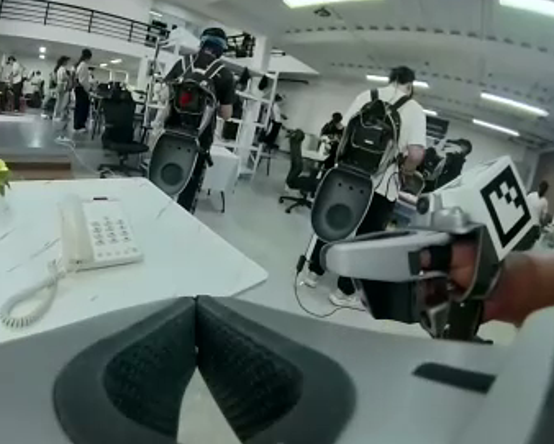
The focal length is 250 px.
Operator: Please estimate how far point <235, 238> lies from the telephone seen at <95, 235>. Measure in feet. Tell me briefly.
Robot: About 6.3 feet apart.
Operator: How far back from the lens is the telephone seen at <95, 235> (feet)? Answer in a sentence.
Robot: It's 1.4 feet away.
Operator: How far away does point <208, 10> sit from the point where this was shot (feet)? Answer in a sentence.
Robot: Point <208, 10> sits about 9.7 feet away.
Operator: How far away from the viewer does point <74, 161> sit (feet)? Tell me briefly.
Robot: 8.0 feet from the camera.
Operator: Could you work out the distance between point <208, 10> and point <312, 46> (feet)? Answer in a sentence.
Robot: It's about 7.2 feet.
